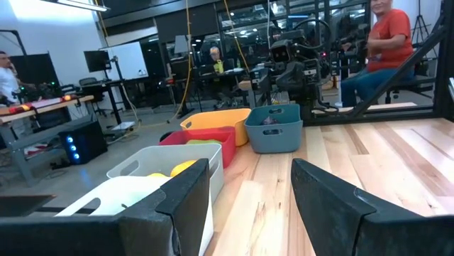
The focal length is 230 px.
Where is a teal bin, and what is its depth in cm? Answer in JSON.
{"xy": [273, 138], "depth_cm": 55.7}
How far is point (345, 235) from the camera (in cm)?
6.5
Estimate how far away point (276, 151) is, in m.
0.572
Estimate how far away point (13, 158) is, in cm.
274.4
